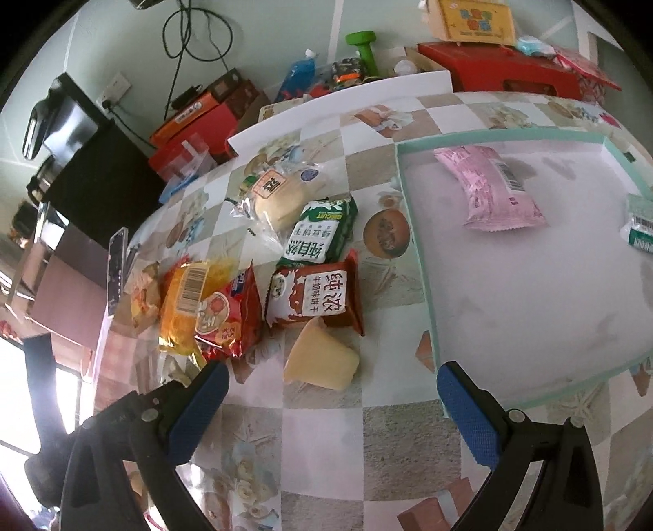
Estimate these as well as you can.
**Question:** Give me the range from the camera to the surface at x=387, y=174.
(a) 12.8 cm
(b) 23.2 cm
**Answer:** (b)

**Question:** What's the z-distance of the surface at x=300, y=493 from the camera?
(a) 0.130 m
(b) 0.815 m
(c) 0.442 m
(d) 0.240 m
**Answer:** (a)

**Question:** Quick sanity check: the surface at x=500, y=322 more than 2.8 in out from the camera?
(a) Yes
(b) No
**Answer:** (a)

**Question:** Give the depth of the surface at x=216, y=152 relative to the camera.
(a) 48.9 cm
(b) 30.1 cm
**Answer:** (a)

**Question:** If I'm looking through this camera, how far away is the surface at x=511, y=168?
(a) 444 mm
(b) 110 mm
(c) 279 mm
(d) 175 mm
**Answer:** (d)

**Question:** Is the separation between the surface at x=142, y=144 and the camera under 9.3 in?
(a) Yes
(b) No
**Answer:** (b)

